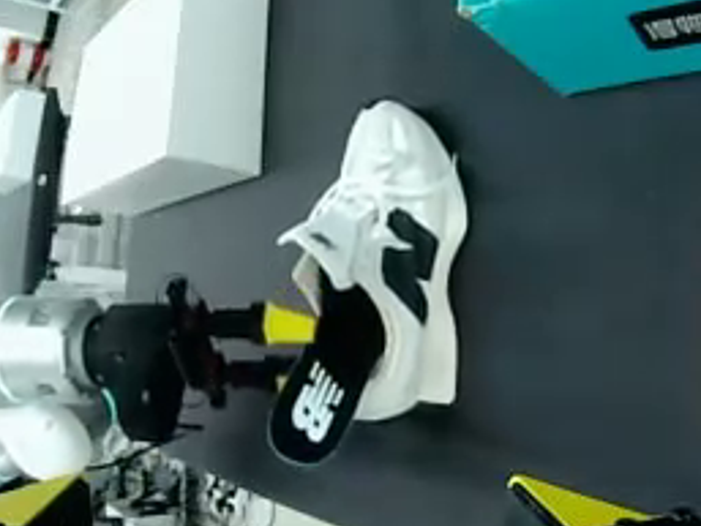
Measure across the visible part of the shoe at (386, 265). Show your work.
Actual size ~ 24.6 cm
Endpoints: (349, 140), (427, 401)
Size in pixels = sqrt((427 - 349)**2 + (401 - 140)**2) = 272 px
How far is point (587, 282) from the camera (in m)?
0.406
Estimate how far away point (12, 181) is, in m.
1.721
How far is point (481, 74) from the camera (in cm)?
49.2
